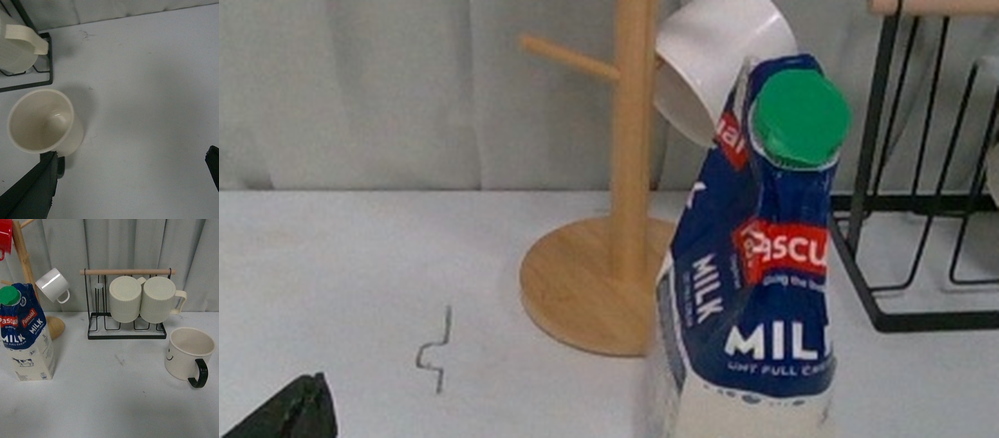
### What direction, left or right, puts the gripper in line with the milk at pixel (748, 343)?
right

### Tell me whether the jaws would still fall short of the milk at pixel (748, 343) once pushed 7 cm along their axis.
yes

